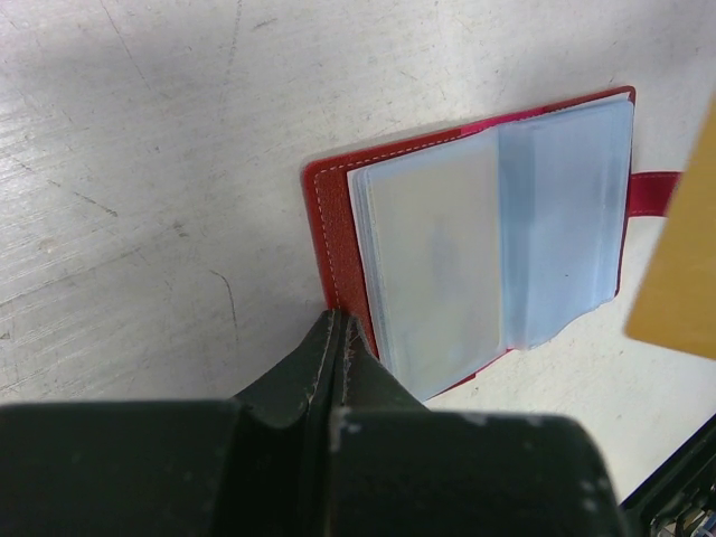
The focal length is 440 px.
Checking: how far is point <64, 140> from my camera right now? A rough figure will do.
~102 mm
I'd like to know the distance between point <64, 140> and point <614, 326>. A rough figure will do.
~265 mm
Compare point <24, 398> with point <517, 131>: which one is closer to the camera?
Point <24, 398>
Can you tell me whether point <262, 379> or point <614, 326> is closer to the camera?
Point <262, 379>
Is point <680, 320> or point <420, 177> the nearer one?
Point <680, 320>
